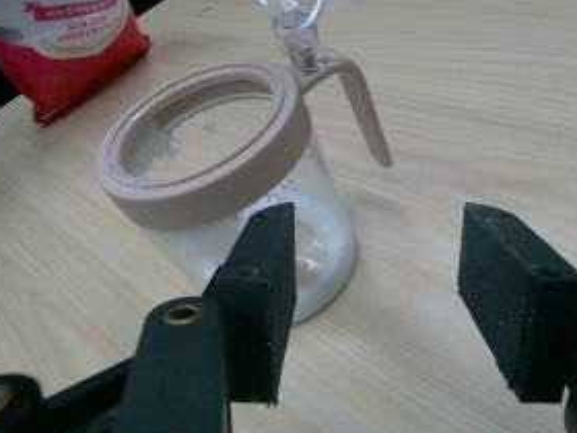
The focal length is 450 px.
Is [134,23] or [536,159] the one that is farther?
[134,23]

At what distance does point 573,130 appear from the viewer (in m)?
0.218

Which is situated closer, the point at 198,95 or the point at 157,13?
the point at 198,95

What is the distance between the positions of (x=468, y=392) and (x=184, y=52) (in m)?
0.410

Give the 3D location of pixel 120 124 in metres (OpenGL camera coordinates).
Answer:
(-0.065, 0.036, -0.184)

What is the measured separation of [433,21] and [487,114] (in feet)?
0.426

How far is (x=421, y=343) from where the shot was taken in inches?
6.95

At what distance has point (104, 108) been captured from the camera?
0.430 meters

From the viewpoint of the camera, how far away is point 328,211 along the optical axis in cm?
18.3

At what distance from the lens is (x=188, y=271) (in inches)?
6.98

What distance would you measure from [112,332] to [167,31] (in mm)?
378

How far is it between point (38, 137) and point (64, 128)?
0.028 m

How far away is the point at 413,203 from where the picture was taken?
0.226 m

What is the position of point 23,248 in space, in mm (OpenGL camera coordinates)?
(-175, -21, -322)

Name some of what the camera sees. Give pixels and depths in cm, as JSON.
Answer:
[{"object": "jar", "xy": [217, 170], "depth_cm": 14.1}, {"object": "pouch", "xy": [50, 25], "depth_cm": 38.9}]

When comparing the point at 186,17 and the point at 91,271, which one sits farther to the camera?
the point at 186,17

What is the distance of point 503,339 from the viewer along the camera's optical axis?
78mm

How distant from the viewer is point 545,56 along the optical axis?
266 millimetres
